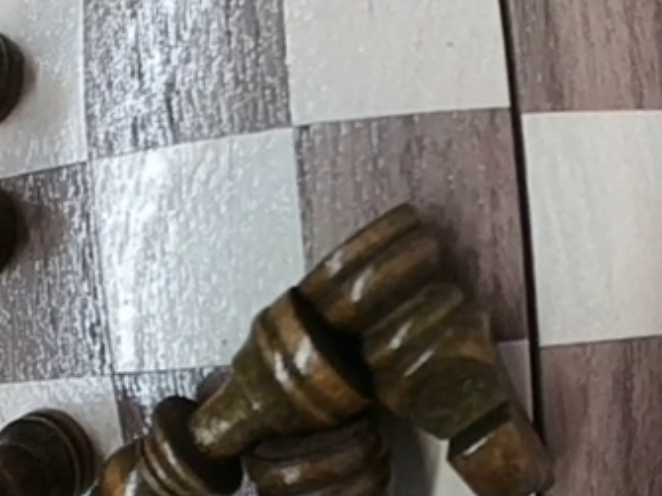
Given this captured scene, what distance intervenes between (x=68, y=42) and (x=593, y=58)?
74mm

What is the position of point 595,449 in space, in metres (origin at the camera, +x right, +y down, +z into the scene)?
(0.036, 0.027, 0.084)

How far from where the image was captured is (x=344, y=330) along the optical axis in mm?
75

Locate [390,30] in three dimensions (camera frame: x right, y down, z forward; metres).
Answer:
(0.007, -0.029, 0.087)

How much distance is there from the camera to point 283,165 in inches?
3.50

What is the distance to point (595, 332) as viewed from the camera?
3.32 inches

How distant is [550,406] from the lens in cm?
8.5

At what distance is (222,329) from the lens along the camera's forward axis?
0.297 ft

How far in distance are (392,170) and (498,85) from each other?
0.018 metres

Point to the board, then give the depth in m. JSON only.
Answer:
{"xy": [619, 218], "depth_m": 0.084}

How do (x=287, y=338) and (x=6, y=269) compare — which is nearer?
(x=287, y=338)

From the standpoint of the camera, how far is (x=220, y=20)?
9.0 cm

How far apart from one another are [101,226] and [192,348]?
2.2 cm

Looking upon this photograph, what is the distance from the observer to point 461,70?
0.086 metres

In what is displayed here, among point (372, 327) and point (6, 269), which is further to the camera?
point (6, 269)

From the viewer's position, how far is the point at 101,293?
0.093 m

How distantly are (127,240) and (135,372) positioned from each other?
0.019m
